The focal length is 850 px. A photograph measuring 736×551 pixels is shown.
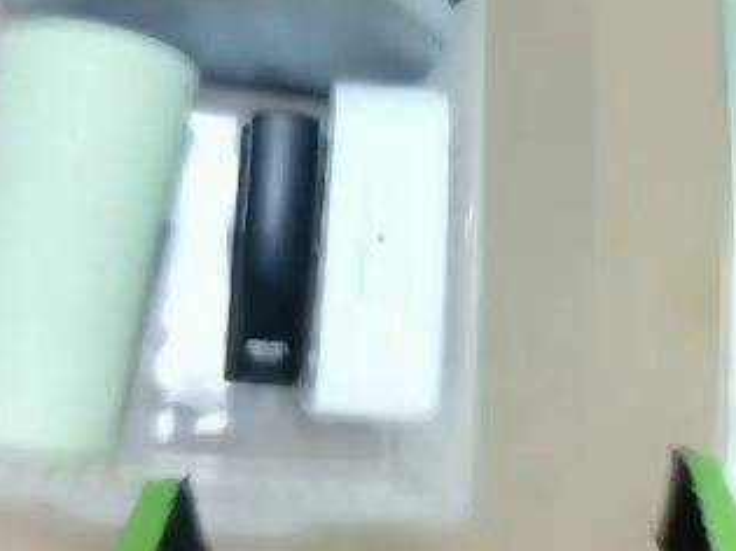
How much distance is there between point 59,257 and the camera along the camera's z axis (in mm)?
301

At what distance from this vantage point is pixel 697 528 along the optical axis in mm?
125

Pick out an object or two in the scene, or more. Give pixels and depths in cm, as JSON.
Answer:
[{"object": "black stapler", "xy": [276, 246], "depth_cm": 34.1}, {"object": "grey pouch", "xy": [239, 10], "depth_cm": 33.1}]

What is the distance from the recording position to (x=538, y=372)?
0.406m

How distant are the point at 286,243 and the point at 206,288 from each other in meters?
0.057

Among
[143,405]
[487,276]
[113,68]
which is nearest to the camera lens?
[113,68]

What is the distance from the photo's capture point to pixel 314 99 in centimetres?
39.7

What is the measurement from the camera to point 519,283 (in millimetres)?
409

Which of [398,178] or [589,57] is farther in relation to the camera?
[589,57]

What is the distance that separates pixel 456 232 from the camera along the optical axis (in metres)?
0.331

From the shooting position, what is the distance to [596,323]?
0.415m

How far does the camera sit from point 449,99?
13.36 inches

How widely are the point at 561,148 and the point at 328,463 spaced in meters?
0.195

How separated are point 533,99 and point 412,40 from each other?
4.16 inches

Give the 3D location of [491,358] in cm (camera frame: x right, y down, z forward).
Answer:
(5.9, 4.0, 40.2)

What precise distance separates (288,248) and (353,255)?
0.035 metres

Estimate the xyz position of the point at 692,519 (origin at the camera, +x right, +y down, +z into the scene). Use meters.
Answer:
(0.053, 0.040, 0.128)

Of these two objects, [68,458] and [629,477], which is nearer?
[68,458]
